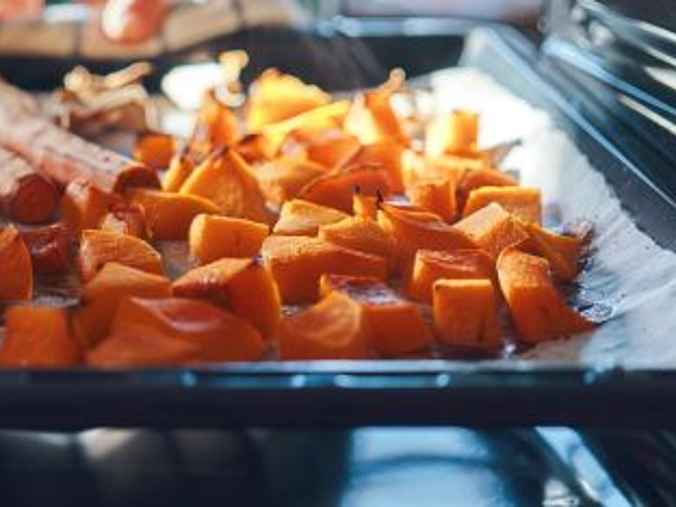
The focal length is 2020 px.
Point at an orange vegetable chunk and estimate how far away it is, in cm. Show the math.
Location: (193, 326)
Edges: (118, 306), (265, 345)
Size in pixels = √((265 - 118)² + (345 - 306)²) = 152 px
Actual size ≈ 5.3 cm
Depth = focal length · actual size / size in pixels = 2020 · 5.3 / 152 = 70.4 cm
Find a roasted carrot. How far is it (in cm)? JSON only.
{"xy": [48, 137], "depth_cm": 91.7}
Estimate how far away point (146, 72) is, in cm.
104.5
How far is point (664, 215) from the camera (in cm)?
79.0
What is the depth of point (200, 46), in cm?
106.1
